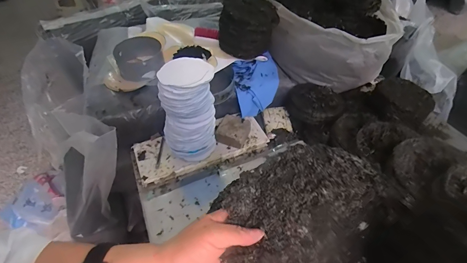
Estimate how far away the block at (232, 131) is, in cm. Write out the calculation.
Endpoints: (217, 125), (248, 137)
Actual span ≈ 11.4 cm
Span in pixels = sqrt((248 - 217)^2 + (137 - 125)^2) = 33 px
Focal length ≈ 270 px
Distance from the camera = focal length * actual span / span in pixels = 270 * 11.4 / 33 = 93.3 cm
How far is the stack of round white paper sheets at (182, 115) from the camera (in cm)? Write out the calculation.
Endpoints: (185, 57), (187, 160)
Actual span ≈ 31.3 cm
Span in pixels = sqrt((187 - 185)^2 + (160 - 57)^2) = 103 px
Distance from the camera = focal length * actual span / span in pixels = 270 * 31.3 / 103 = 82.0 cm
